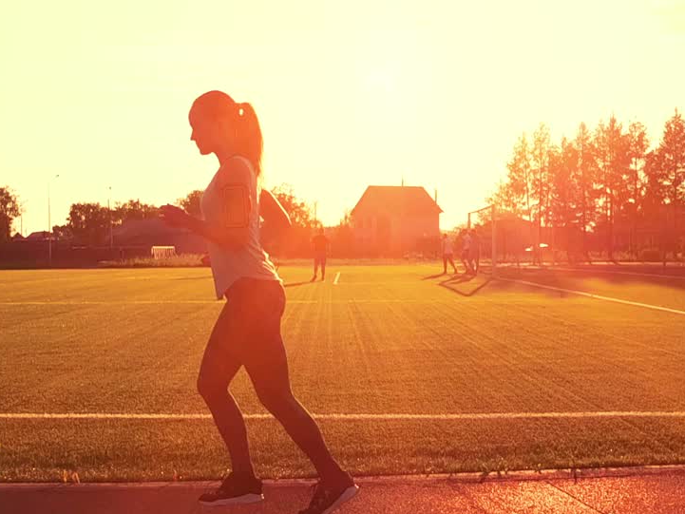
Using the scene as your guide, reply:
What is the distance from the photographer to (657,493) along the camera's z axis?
201 inches

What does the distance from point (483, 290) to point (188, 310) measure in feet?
36.3

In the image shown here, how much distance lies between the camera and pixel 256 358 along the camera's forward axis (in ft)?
15.1

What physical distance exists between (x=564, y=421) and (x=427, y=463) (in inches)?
69.0

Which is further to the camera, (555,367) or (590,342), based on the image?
(590,342)

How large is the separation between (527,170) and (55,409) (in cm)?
6685

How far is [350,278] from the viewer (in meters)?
38.7

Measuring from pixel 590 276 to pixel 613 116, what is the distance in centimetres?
4065

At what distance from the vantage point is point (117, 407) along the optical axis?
7590 millimetres

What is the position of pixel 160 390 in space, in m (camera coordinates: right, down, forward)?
(-1.69, 1.23, 8.61)

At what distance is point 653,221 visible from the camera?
76.2 m

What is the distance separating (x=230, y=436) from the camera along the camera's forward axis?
488 centimetres

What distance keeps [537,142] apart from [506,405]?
66106mm

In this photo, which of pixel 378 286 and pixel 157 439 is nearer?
pixel 157 439

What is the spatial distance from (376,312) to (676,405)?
37.7 feet

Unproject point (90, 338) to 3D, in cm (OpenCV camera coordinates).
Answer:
(-365, 119, 1344)

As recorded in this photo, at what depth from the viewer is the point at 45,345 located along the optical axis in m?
12.5

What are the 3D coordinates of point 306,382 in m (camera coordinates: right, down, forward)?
(-0.35, 1.22, 9.22)

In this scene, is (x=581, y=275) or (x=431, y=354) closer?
(x=431, y=354)

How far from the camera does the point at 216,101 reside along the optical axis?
4691 millimetres

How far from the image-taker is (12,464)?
18.3ft

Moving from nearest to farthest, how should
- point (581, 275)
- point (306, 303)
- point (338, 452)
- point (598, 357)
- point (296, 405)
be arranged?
point (296, 405) → point (338, 452) → point (598, 357) → point (306, 303) → point (581, 275)

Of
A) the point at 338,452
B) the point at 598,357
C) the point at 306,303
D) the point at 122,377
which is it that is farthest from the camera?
the point at 306,303
